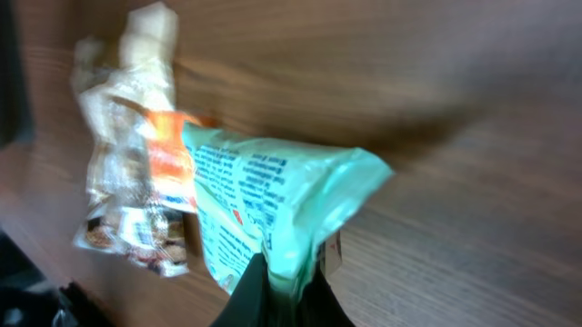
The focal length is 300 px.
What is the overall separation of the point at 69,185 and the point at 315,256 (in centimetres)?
45.8

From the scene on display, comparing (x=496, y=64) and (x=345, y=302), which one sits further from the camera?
(x=345, y=302)

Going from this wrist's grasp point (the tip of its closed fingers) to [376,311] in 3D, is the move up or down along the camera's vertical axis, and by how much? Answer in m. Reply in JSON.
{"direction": "down", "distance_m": 0.053}

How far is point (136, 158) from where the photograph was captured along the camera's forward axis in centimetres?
25.0

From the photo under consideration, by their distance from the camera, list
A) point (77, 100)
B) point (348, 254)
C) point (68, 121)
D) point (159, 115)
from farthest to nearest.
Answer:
point (68, 121) > point (77, 100) > point (159, 115) > point (348, 254)

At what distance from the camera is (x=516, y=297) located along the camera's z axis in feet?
0.43

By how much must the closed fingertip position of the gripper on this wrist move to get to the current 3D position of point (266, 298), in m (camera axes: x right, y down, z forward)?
(-0.005, 0.001, -0.018)

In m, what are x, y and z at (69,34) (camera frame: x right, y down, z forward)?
(-0.243, -0.143, 0.324)

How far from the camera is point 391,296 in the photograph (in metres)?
0.17

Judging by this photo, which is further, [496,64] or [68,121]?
[68,121]

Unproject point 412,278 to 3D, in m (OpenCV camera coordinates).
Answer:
(0.066, 0.062, 0.157)

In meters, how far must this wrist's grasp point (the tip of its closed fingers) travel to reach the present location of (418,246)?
0.09

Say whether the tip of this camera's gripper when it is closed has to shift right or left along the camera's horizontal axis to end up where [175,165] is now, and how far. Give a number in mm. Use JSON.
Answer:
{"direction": "left", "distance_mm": 81}

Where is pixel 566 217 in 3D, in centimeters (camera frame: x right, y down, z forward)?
(11.1, 2.2, 11.6)

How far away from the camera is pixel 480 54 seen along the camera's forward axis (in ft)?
0.40

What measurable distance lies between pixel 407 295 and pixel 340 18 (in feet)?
0.50

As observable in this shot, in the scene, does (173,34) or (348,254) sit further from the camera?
(173,34)

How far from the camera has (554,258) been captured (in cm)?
12.1

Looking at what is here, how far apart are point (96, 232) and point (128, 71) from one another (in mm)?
178

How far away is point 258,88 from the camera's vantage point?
0.19 m

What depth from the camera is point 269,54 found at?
0.592 feet

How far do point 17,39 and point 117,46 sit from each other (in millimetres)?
280

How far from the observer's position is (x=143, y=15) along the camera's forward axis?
0.24 m

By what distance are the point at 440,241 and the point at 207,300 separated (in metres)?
0.21

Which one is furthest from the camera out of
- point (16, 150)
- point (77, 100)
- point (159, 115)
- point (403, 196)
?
point (16, 150)

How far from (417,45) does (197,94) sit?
0.16 meters

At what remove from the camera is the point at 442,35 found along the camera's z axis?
5.06 inches
